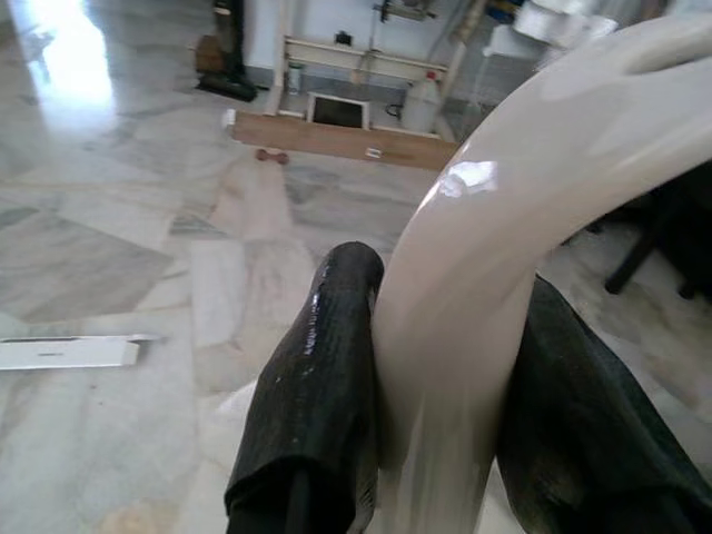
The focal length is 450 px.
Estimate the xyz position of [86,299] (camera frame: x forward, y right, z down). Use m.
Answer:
(0.936, -0.562, 0.086)

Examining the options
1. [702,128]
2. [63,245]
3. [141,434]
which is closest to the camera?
[702,128]

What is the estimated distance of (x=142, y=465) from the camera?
727 mm

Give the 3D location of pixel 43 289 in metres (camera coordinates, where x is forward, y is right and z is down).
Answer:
(0.938, -0.652, 0.066)

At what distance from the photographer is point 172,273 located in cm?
103.5

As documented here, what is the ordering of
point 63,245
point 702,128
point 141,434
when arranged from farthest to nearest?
point 63,245, point 141,434, point 702,128

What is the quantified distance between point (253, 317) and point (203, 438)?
0.277 meters

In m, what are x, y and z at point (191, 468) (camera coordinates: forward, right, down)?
(0.734, -0.268, 0.345)

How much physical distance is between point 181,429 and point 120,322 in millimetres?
277

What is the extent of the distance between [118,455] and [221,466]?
0.550ft

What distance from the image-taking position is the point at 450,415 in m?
0.064

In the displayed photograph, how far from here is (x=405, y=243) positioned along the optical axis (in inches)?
2.45

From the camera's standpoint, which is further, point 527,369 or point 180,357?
point 180,357

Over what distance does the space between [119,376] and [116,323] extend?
0.425 feet

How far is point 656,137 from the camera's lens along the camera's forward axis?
0.207ft

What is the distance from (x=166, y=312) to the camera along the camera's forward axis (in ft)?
3.102

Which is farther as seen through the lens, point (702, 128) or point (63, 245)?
point (63, 245)

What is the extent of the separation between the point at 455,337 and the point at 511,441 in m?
0.018

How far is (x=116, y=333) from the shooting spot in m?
0.889

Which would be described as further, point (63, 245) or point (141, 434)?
point (63, 245)

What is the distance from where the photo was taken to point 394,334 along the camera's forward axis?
0.063 metres

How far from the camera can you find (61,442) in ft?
2.406

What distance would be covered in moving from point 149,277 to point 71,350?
24.4cm
